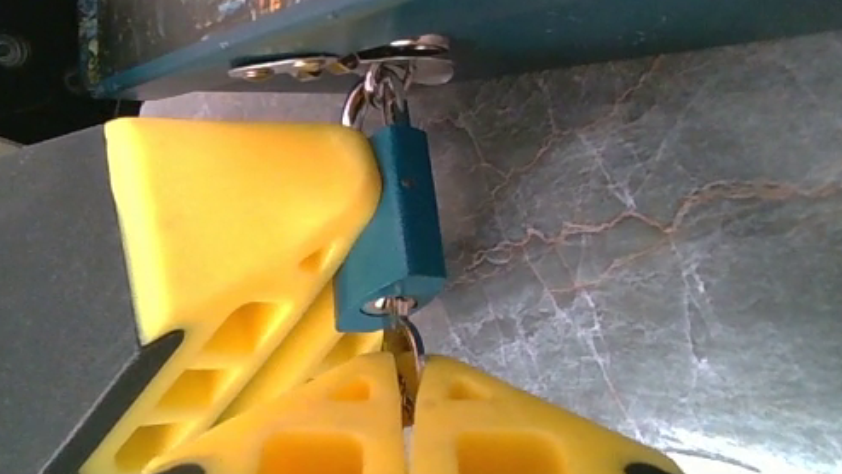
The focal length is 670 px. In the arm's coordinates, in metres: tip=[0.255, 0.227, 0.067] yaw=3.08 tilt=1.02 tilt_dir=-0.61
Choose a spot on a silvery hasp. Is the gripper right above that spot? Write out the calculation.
Silvery hasp: at (345, 62)
Where the gripper would land: (641, 329)
Offset right in the image: about -0.010 m
Offset up in the image: about 0.046 m
Image right, in the arm's axes = (cos(yaw), sin(yaw)) = (cos(3.08), sin(3.08)) = (-0.998, 0.062)
Image up, in the arm's axes = (-sin(yaw), cos(yaw)) = (-0.062, -0.998)
Move = offset right * image right + offset up * image up = -0.010 * (-0.998, 0.062) + 0.046 * (-0.062, -0.998) = (0.007, -0.047) m
Target = tip + move = (0.255, 0.227) + (0.007, -0.047) = (0.262, 0.180) m
Length of the move = sqrt(0.007^2 + (-0.047)^2) = 0.048 m
Lined up (within 0.02 m)? 0.048 >= 0.02, so no
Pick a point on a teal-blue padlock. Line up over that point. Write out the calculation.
Teal-blue padlock: at (391, 227)
Where the gripper would land: (641, 329)
Offset right in the image: about -0.005 m
Offset up in the image: about 0.022 m
Image right, in the arm's axes = (cos(yaw), sin(yaw)) = (cos(3.08), sin(3.08)) = (-0.998, 0.062)
Image up, in the arm's axes = (-sin(yaw), cos(yaw)) = (-0.062, -0.998)
Move = offset right * image right + offset up * image up = -0.005 * (-0.998, 0.062) + 0.022 * (-0.062, -0.998) = (0.004, -0.022) m
Target = tip + move = (0.255, 0.227) + (0.004, -0.022) = (0.259, 0.205) m
Length of the move = sqrt(0.004^2 + (-0.022)^2) = 0.022 m
Lined up already (within 0.02 m)? 0.022 >= 0.02, so no
